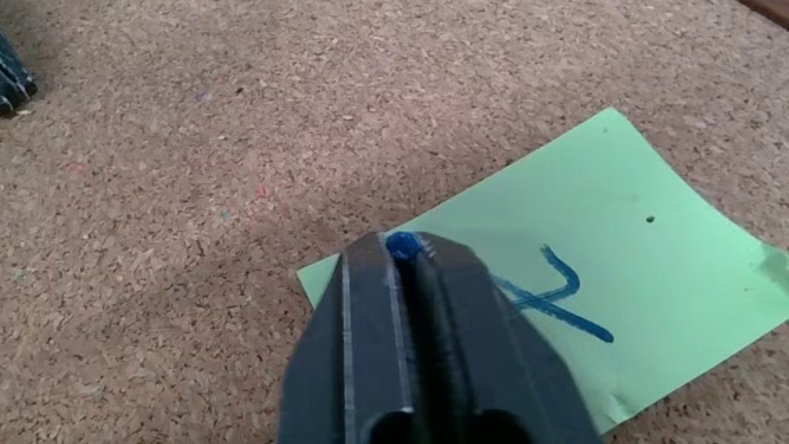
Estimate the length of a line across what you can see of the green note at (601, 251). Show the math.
Actual size ≈ 5.3 cm
Opposite edges: (512, 165), (717, 364)
Apparent size = √((717 - 512)² + (364 - 165)²) = 286 px
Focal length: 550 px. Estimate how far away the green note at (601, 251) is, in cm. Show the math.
Depth = focal length · actual size / apparent size = 550 · 5.3 / 286 = 10.2 cm
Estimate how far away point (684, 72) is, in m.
0.135
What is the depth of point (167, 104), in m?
0.137
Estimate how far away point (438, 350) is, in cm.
7.0
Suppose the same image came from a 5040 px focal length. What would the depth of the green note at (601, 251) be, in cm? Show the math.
Depth = focal length · actual size / apparent size = 5040 · 5.3 / 286 = 93.4 cm
